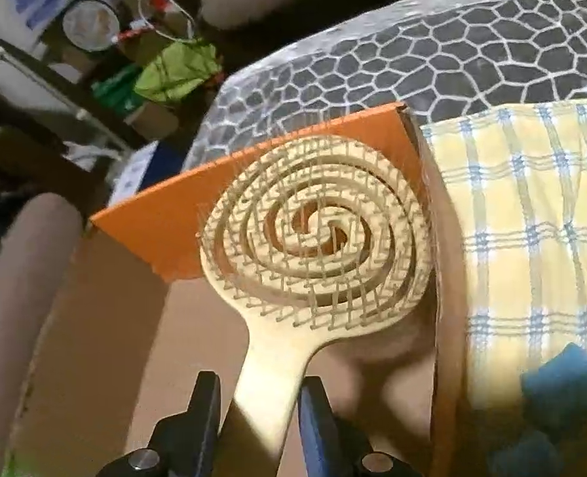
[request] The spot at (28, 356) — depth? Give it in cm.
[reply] Roughly 59.7 cm.
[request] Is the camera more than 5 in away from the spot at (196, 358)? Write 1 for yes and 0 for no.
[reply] 1
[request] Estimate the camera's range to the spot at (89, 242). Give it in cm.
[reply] The camera is 26.6 cm from the spot at (89, 242).
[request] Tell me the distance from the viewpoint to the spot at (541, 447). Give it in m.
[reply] Maybe 0.117 m.
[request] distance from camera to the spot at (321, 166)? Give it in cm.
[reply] I'd estimate 15.0 cm.
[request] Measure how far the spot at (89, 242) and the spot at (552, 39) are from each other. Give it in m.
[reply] Straight line: 0.384 m.
